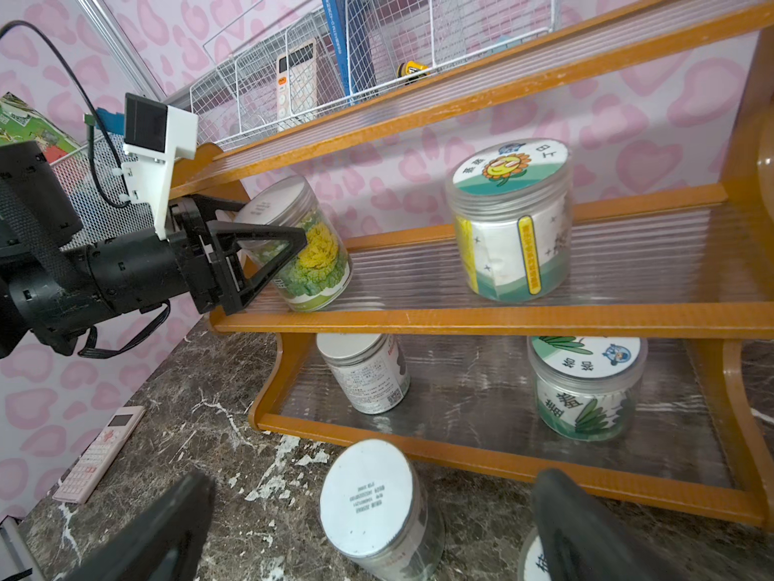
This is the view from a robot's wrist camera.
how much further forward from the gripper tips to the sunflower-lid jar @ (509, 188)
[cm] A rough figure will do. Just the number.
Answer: 17
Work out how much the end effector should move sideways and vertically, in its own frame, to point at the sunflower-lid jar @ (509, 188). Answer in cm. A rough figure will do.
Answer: right by 9; up by 5
